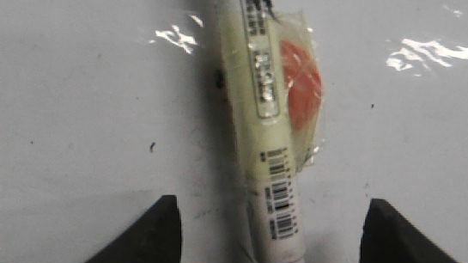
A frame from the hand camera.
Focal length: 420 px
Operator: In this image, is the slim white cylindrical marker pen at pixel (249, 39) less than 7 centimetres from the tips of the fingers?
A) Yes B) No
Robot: A)
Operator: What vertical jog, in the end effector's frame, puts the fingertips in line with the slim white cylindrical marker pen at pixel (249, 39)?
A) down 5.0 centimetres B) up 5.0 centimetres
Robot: B)
